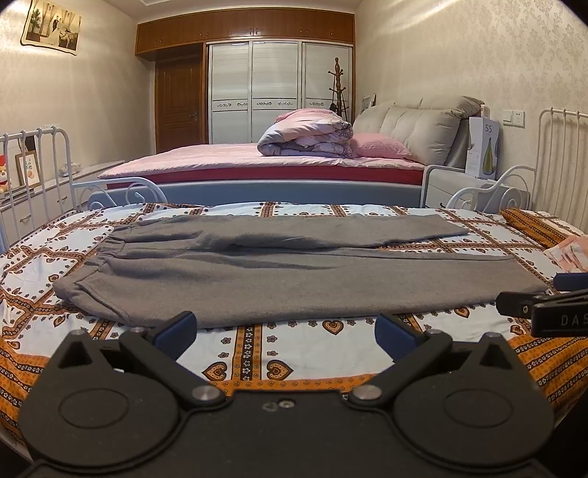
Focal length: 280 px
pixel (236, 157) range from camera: 1.4 metres
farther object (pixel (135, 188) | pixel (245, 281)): pixel (135, 188)
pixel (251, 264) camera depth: 0.4 metres
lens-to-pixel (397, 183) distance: 1.4 metres
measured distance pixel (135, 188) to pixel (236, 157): 0.7 metres
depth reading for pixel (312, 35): 3.1 metres
